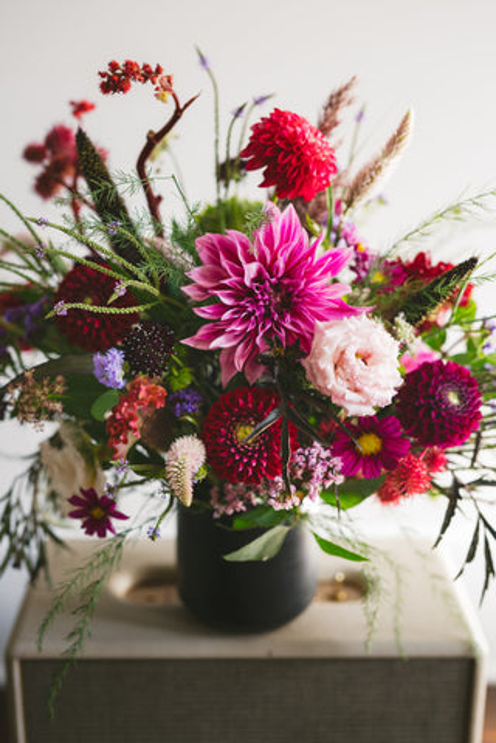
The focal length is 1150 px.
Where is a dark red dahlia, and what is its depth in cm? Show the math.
Position in the image: (234, 432)
Opposite edges: (241, 387), (245, 482)
Apparent size = sqrt((245 - 241)**2 + (482 - 387)**2) = 95 px
Real size ~ 8.1 cm
Depth = focal length * real size / apparent size = 1150 * 8.1 / 95 = 98.1 cm
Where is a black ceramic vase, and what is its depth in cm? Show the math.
Position in the image: (242, 579)
Opposite edges: (177, 554), (312, 598)
Apparent size = sqrt((312 - 177)**2 + (598 - 554)**2) = 142 px
Real size ~ 14.5 cm
Depth = focal length * real size / apparent size = 1150 * 14.5 / 142 = 117.4 cm
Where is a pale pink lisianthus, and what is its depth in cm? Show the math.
Position in the image: (354, 364)
Opposite edges: (321, 322), (385, 404)
Apparent size = sqrt((385 - 321)**2 + (404 - 322)**2) = 104 px
Real size ~ 8.4 cm
Depth = focal length * real size / apparent size = 1150 * 8.4 / 104 = 92.9 cm
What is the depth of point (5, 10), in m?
1.456
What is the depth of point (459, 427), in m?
0.996
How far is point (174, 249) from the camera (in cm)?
102.2
